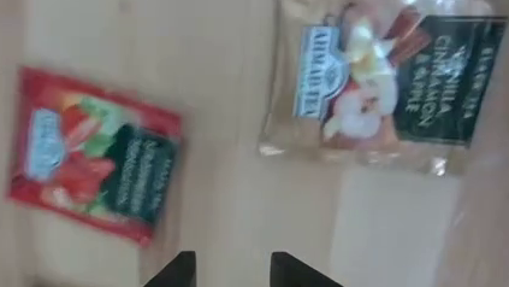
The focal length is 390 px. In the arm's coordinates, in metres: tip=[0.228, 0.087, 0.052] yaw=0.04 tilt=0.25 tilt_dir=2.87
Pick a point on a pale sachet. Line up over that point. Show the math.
Pale sachet: at (386, 77)
Spot straight below the gripper: (255, 201)
Error right in the image: about 0.045 m
Error up in the image: about 0.051 m
Image right, in the arm's axes = (cos(yaw), sin(yaw)) = (cos(0.04), sin(0.04)) = (0.999, 0.040)
Image up, in the arm's axes = (-sin(yaw), cos(yaw)) = (-0.040, 0.999)
Move = error right * image right + error up * image up = 0.045 * (0.999, 0.040) + 0.051 * (-0.040, 0.999) = (0.043, 0.053) m
Goal = tip + move = (0.228, 0.087) + (0.043, 0.053) = (0.271, 0.140) m
Length of the move = sqrt(0.043^2 + 0.053^2) = 0.068 m
Already lined up (within 0.02 m)? 0.068 >= 0.02, so no
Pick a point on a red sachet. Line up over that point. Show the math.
Red sachet: at (95, 169)
Spot straight below the gripper: (255, 201)
Error right in the image: about -0.072 m
Error up in the image: about 0.012 m
Image right, in the arm's axes = (cos(yaw), sin(yaw)) = (cos(0.04), sin(0.04)) = (0.999, 0.040)
Image up, in the arm's axes = (-sin(yaw), cos(yaw)) = (-0.040, 0.999)
Move = error right * image right + error up * image up = -0.072 * (0.999, 0.040) + 0.012 * (-0.040, 0.999) = (-0.072, 0.009) m
Goal = tip + move = (0.228, 0.087) + (-0.072, 0.009) = (0.156, 0.096) m
Length of the move = sqrt((-0.072)^2 + 0.009^2) = 0.073 m
Already lined up (within 0.02 m)? 0.073 >= 0.02, so no
